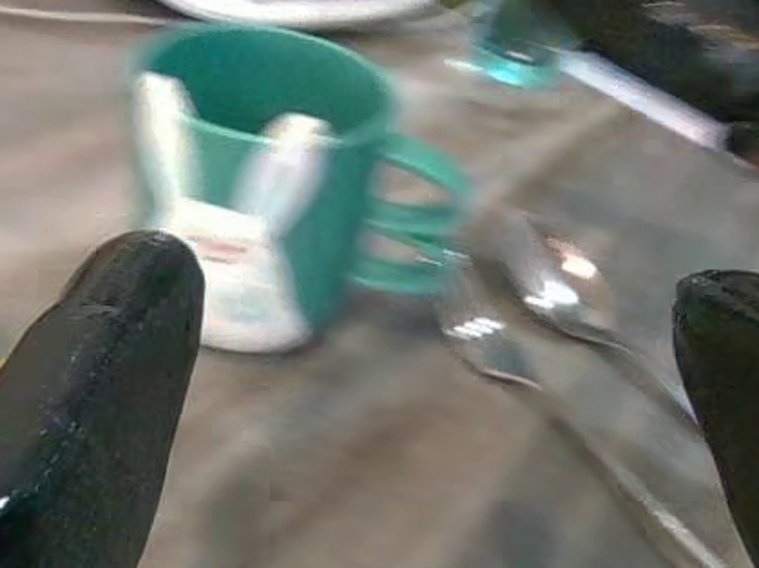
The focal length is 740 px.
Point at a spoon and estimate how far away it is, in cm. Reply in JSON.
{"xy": [557, 281], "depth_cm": 31.9}
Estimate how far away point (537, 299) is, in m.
0.312
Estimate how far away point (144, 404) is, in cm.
7.6
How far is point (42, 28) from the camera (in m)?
0.424
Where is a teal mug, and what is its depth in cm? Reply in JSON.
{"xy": [279, 248], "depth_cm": 21.5}
